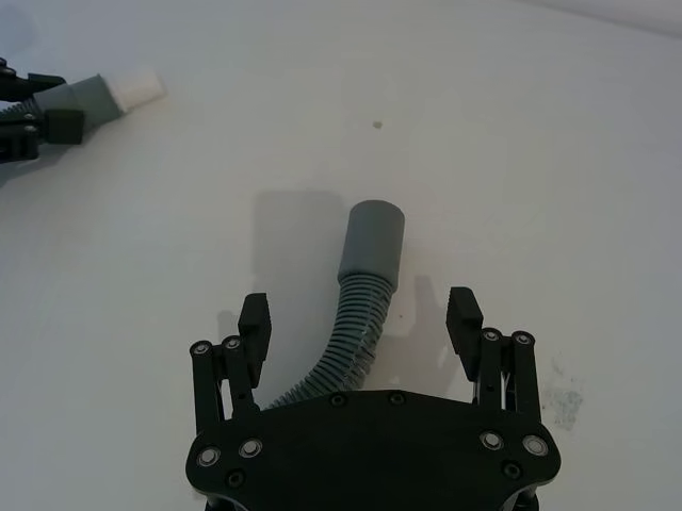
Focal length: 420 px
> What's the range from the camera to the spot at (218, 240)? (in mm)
Looks like 219 millimetres.
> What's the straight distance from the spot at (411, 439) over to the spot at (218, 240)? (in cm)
Around 15.1 centimetres.
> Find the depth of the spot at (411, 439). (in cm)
10.4 centimetres or so.
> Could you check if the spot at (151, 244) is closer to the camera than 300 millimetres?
Yes.
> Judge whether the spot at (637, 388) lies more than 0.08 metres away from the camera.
Yes.
